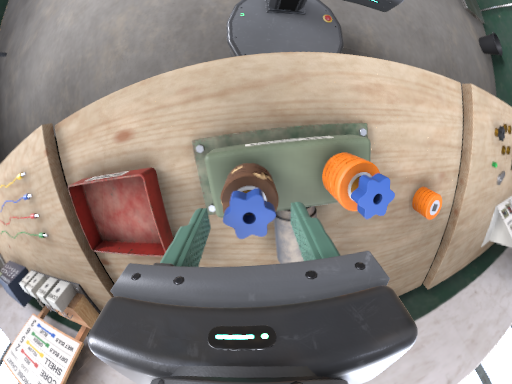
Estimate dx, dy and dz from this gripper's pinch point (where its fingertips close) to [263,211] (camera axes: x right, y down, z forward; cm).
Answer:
(1.1, -0.4, -0.5)

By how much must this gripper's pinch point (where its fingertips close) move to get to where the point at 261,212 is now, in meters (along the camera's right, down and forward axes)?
(0.010, -0.003, -0.004)

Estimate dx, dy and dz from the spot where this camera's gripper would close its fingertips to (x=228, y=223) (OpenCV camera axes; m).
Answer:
(-0.018, 0.006, -0.002)

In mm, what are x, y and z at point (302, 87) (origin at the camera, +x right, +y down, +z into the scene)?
(69, -155, 256)

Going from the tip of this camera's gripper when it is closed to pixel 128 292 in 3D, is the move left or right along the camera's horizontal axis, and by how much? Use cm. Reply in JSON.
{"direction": "left", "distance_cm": 4.4}

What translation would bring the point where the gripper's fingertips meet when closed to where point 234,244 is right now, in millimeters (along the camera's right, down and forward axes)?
(-34, 76, 185)

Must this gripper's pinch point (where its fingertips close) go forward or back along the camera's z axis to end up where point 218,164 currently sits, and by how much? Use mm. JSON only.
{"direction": "forward", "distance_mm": 70}

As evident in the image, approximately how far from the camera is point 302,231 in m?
0.12

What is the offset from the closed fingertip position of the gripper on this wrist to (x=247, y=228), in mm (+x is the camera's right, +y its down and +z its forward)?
(-2, 11, 1)

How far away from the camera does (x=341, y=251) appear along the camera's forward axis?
1.193ft

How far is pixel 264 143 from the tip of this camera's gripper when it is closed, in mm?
118

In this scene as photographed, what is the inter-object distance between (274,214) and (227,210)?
0.133 ft

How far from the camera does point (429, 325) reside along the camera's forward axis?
322 millimetres

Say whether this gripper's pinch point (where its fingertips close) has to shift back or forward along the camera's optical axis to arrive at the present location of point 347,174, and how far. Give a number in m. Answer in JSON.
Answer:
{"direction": "forward", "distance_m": 0.020}

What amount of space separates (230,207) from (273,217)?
3.6cm

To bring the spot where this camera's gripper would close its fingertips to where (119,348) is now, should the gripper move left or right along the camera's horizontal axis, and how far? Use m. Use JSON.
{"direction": "left", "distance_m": 0.035}

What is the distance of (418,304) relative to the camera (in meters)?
0.41

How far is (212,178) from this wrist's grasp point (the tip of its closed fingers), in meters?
0.10

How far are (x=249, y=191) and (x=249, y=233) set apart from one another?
0.129 ft

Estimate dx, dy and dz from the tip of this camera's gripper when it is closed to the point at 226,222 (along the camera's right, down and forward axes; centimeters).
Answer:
(-1.9, 0.5, -0.2)
